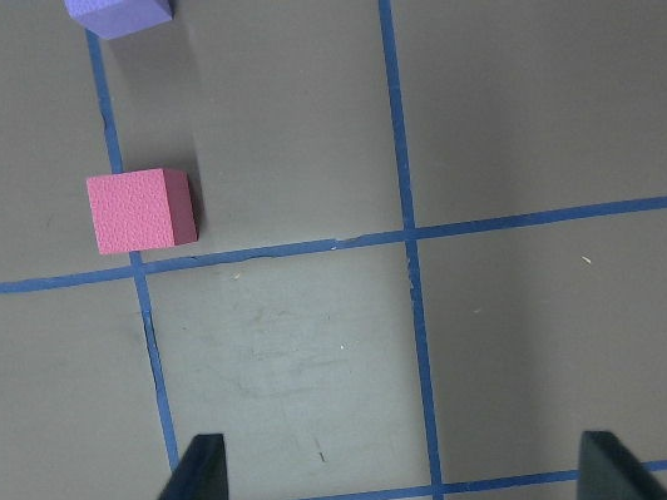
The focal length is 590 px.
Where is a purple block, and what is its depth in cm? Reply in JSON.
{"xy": [112, 19], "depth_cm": 44.0}
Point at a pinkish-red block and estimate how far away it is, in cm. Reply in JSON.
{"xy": [142, 212], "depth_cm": 44.3}
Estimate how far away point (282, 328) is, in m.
0.521
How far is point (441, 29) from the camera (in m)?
0.471
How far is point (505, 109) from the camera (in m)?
0.482
